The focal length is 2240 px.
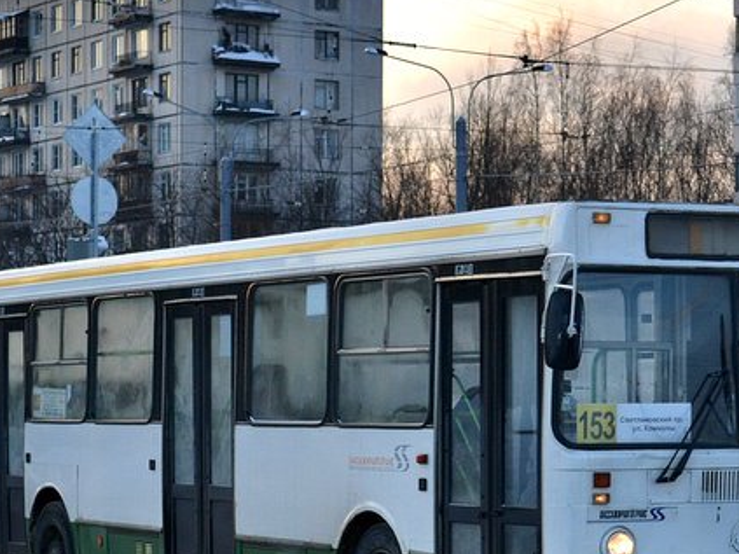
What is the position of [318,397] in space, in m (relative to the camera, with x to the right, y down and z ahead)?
(-0.33, 0.79, 14.59)

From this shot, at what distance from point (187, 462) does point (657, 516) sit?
4857mm

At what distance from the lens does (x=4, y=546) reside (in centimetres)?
1909

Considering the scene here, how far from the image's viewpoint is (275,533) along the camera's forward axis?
14.9 metres

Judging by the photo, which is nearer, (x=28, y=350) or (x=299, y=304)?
(x=299, y=304)

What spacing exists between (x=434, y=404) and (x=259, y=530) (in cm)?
231

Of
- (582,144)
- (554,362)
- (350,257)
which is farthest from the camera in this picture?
(582,144)

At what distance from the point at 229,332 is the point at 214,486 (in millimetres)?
1098

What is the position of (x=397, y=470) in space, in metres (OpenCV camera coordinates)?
(0.17, 1.18, 13.62)

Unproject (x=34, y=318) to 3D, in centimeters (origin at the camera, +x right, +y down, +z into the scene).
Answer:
(-276, 35, 1865)

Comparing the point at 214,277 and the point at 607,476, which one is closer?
the point at 607,476

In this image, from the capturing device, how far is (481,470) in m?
12.9

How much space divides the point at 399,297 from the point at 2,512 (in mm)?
6504

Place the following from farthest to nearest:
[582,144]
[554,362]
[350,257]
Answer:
[582,144]
[350,257]
[554,362]

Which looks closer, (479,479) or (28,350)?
(479,479)

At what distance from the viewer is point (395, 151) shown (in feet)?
258

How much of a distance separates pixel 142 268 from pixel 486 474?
479cm

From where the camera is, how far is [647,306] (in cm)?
1247

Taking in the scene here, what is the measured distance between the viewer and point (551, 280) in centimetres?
1226

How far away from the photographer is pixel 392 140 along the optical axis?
7948cm

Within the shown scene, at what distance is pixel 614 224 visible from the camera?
12.4m

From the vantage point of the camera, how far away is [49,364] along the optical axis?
1842 cm

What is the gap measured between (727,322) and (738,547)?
1.27m
